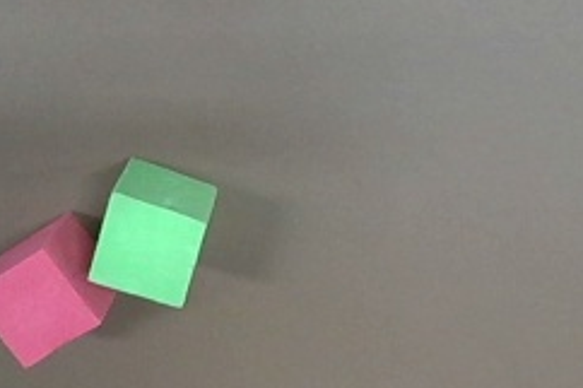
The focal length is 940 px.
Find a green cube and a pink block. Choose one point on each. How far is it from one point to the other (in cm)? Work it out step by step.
Green cube: pixel (162, 206), depth ~ 54.9 cm
Pink block: pixel (39, 300), depth ~ 56.1 cm
Difference in the image plane ~ 9.6 cm
Depth difference = 56.1 - 54.9 = 1.2 cm
Distance = sqrt(difference in the image plane**2 + depth difference**2) = sqrt(9.6**2 + 1.2**2) = 9.7 cm
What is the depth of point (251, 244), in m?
0.612
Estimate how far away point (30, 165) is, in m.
0.602
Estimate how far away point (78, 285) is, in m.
0.564
